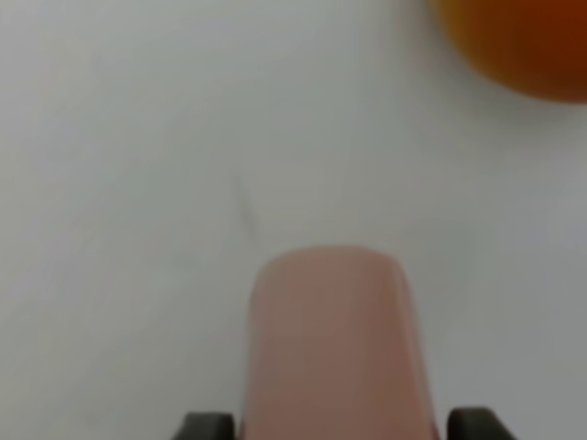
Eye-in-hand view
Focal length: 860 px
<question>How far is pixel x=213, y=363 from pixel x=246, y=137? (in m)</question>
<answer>0.059 metres</answer>
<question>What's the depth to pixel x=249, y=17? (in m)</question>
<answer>0.185 metres</answer>
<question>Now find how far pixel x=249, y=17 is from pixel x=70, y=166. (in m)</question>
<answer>0.051 metres</answer>
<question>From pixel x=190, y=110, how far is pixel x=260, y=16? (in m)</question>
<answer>0.026 metres</answer>
